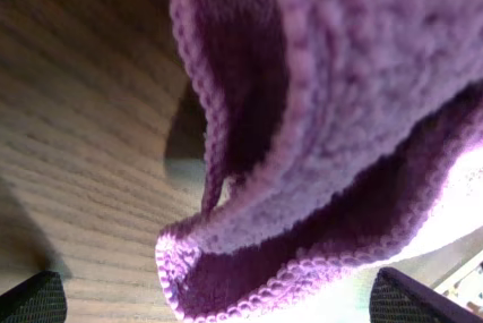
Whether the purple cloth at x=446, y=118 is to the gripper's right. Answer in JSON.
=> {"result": true}
